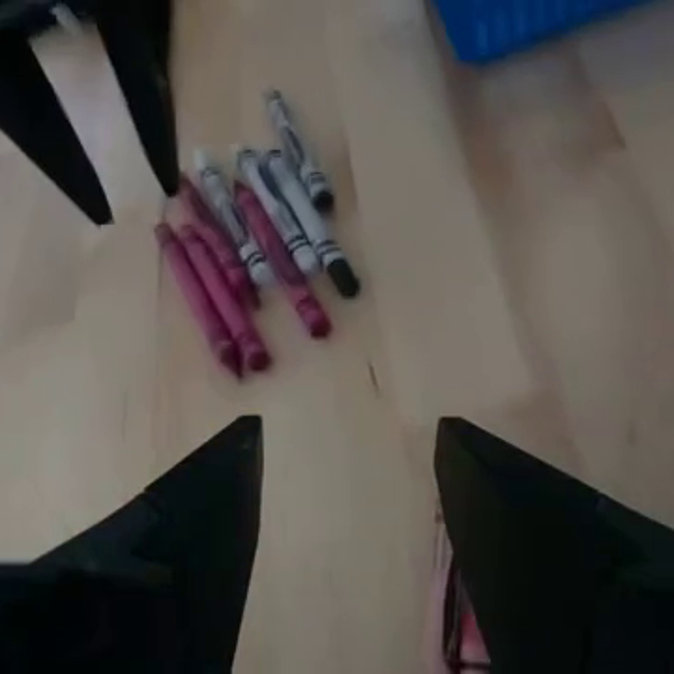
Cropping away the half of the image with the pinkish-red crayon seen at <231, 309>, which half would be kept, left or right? Right
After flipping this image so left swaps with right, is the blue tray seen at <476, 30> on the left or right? Left
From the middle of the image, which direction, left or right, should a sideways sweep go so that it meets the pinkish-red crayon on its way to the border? Left
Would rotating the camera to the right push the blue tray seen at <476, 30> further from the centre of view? No
